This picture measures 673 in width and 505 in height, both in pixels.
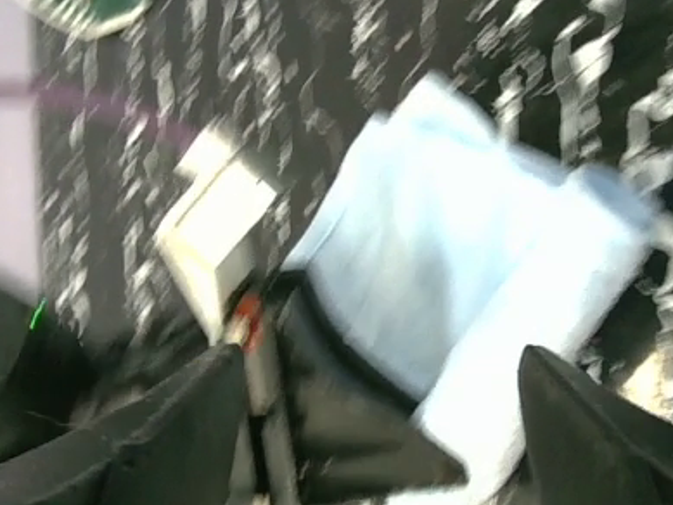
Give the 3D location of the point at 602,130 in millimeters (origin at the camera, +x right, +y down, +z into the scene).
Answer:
(124, -57, 309)

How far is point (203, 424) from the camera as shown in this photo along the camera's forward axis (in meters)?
0.12

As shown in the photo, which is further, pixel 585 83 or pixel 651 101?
pixel 585 83

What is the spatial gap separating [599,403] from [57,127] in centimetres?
75.9

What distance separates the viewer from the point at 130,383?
11.74 inches

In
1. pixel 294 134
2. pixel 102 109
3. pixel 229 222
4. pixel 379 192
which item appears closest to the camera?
pixel 229 222

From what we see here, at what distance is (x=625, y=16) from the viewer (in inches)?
11.79

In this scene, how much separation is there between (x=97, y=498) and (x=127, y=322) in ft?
2.01

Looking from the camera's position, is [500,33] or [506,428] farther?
[500,33]

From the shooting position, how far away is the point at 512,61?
343 mm

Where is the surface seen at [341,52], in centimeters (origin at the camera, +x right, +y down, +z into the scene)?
(0.4, -12.7, 43.5)

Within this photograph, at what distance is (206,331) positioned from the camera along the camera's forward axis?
0.30 meters

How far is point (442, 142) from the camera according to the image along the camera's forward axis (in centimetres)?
36.6

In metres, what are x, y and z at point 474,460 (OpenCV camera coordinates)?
(0.062, 0.093, 0.295)

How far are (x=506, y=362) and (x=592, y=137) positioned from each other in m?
0.12

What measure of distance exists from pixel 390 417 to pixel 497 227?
0.372 ft

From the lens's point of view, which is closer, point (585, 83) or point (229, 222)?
point (229, 222)

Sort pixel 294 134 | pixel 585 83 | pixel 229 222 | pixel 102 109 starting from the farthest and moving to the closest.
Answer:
pixel 102 109
pixel 294 134
pixel 585 83
pixel 229 222

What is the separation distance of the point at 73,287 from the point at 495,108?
54.8cm

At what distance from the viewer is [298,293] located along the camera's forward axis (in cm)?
30.8

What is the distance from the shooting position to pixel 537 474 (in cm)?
12.7

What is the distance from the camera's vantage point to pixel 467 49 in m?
0.36

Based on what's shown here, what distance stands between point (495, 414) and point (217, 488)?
0.18m
